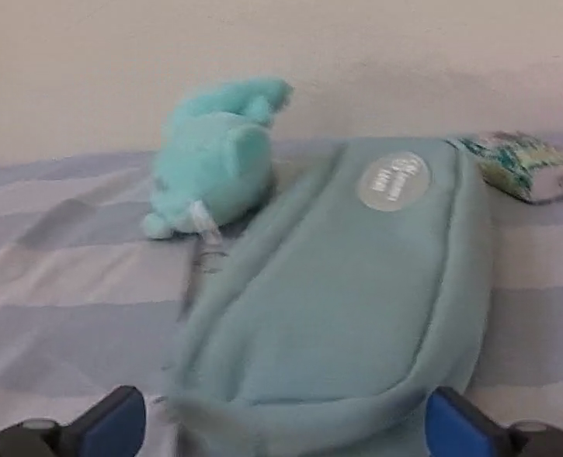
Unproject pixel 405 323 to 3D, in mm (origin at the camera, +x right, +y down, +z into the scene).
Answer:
(39, 29, 176)

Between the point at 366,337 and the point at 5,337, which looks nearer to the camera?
the point at 366,337

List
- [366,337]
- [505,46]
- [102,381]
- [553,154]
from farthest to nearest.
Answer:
1. [505,46]
2. [553,154]
3. [102,381]
4. [366,337]

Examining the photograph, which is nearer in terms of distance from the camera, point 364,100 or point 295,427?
point 295,427

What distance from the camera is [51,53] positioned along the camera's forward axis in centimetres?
43.9

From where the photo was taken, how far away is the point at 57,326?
24.6cm

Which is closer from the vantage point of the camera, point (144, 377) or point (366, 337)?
point (366, 337)

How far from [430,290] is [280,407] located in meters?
0.072

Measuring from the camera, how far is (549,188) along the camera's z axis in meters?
0.314

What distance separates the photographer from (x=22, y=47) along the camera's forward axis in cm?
43.6

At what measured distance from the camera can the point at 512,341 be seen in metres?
0.209

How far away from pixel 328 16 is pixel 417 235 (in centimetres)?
25.4

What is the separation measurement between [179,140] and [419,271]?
154mm

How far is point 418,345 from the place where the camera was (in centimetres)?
16.7

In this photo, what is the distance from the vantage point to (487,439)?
0.101 meters

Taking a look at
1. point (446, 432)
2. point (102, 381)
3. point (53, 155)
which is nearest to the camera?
point (446, 432)

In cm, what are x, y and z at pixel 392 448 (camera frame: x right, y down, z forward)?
(3.2, 6.2, 15.4)

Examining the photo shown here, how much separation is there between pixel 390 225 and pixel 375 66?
0.236m

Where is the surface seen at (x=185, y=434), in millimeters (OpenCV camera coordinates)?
(-32, 67, 180)

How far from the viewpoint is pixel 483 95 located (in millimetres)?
445

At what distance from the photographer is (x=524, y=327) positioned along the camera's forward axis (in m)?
0.216

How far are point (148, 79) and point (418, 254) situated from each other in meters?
0.311

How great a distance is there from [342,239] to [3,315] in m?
0.166
